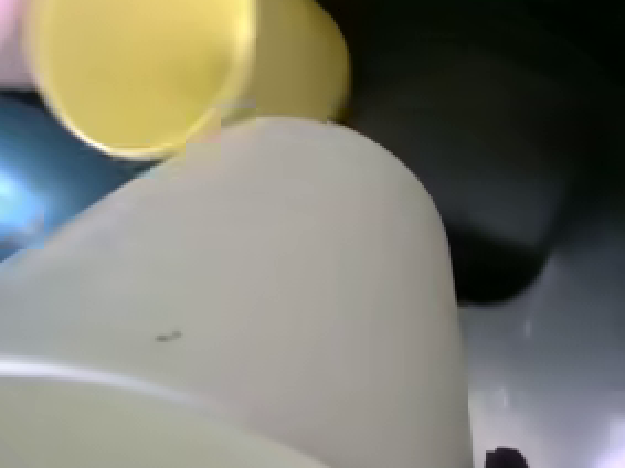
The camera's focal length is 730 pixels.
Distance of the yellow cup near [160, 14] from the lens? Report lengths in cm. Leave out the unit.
23.1
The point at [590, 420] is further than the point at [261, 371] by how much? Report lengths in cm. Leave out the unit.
17.8
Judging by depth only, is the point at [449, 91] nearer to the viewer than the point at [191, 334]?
No
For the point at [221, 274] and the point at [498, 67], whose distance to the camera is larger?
point at [498, 67]
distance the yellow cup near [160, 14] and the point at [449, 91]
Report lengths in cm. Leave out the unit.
10.0
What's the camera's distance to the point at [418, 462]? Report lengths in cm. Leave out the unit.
7.1
